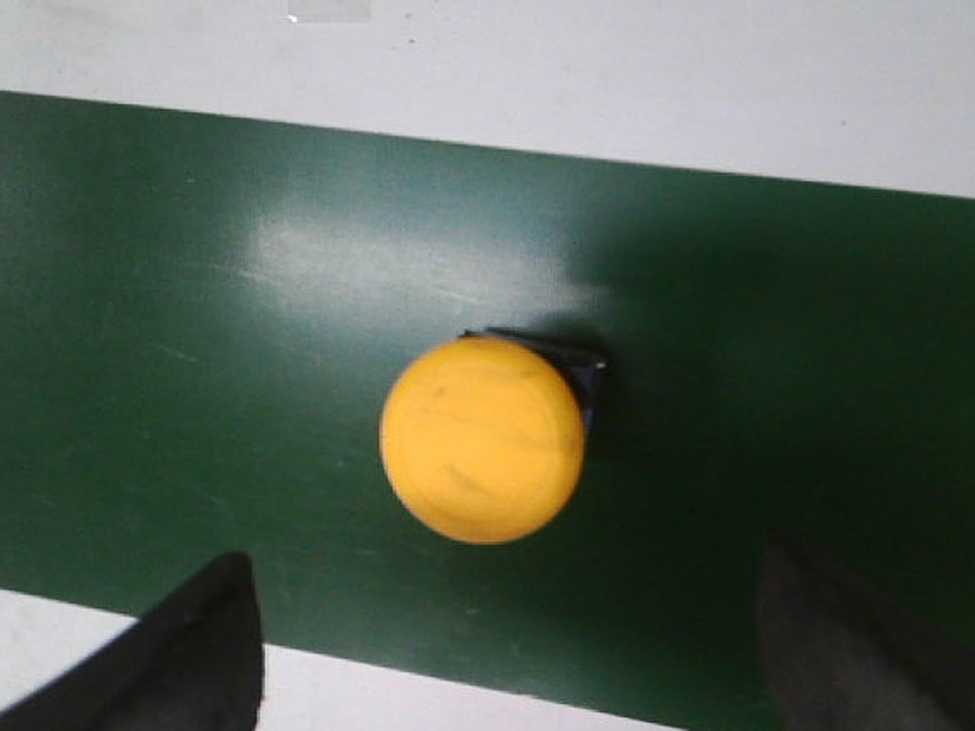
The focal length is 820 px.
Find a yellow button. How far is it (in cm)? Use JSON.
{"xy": [482, 435], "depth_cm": 14.3}
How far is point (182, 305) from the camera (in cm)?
23.9
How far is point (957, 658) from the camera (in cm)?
8.1
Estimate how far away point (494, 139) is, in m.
0.28
